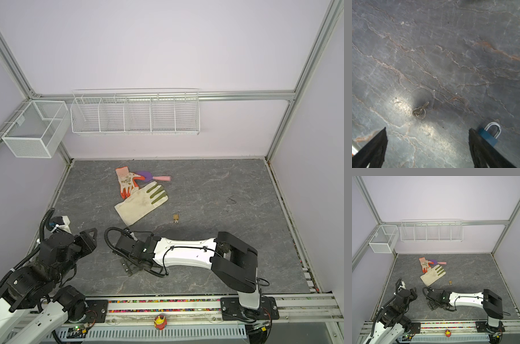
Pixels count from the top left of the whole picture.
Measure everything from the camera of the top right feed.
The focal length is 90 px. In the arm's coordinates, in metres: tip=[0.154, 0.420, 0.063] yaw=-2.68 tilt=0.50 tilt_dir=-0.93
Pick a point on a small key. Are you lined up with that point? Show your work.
Small key: at (419, 111)
Where the gripper would land: (430, 116)
Offset right in the picture: about -0.015 m
Offset up in the picture: about 0.008 m
Picture right, in the arm's axes = (cos(yaw), sin(yaw)) = (cos(-2.68), sin(-2.68)) = (-0.895, -0.445)
Picture up, in the arm's axes = (-sin(yaw), cos(yaw)) = (0.445, -0.895)
Move = offset right * picture right + offset up * picture up = -0.015 * (-0.895, -0.445) + 0.008 * (0.445, -0.895) = (0.017, 0.000) m
Goal = tip + move = (0.154, 0.420) + (0.017, 0.000) = (0.171, 0.420) m
Distance to move = sqrt(0.017^2 + 0.000^2) = 0.017 m
Lined up (within 0.02 m)? 0.017 < 0.02, so yes
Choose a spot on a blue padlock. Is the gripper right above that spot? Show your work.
Blue padlock: at (488, 137)
Where the gripper would land: (430, 116)
Offset right in the picture: about 0.082 m
Offset up in the picture: about -0.024 m
Picture right, in the arm's axes = (cos(yaw), sin(yaw)) = (cos(-2.68), sin(-2.68)) = (-0.895, -0.445)
Picture up, in the arm's axes = (-sin(yaw), cos(yaw)) = (0.445, -0.895)
Move = offset right * picture right + offset up * picture up = 0.082 * (-0.895, -0.445) + (-0.024) * (0.445, -0.895) = (-0.084, -0.015) m
Goal = tip + move = (0.154, 0.420) + (-0.084, -0.015) = (0.070, 0.405) m
Distance to move = sqrt((-0.084)^2 + (-0.015)^2) = 0.085 m
Lined up (within 0.02 m)? 0.085 >= 0.02, so no
